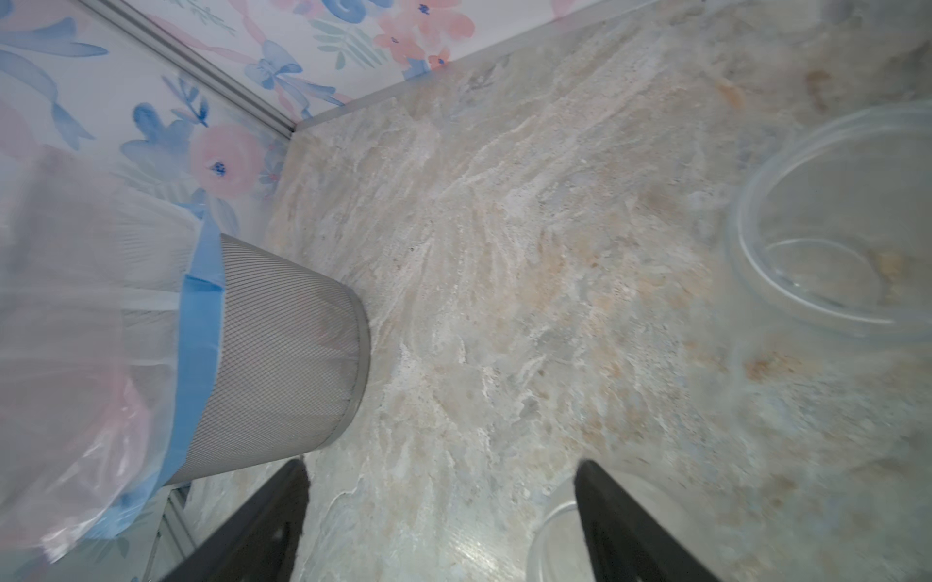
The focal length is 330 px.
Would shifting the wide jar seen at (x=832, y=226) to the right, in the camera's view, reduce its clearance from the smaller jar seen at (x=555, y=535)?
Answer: No.
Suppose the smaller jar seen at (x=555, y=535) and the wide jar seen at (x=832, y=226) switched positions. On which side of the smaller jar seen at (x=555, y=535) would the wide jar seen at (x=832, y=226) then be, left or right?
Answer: Left.
